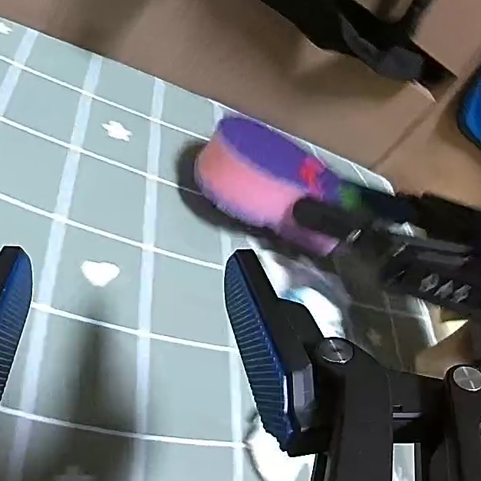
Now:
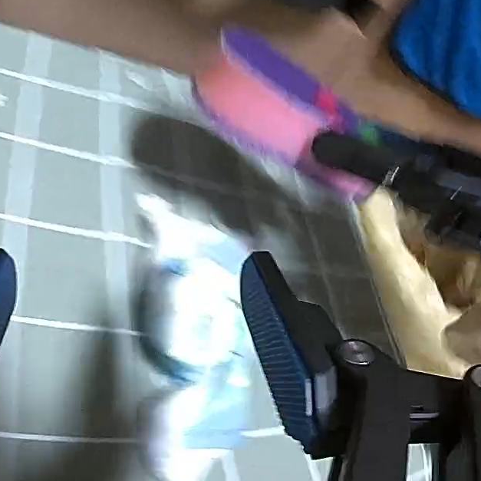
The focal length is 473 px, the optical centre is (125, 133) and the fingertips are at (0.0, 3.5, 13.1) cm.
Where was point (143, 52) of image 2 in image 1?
[244, 105]
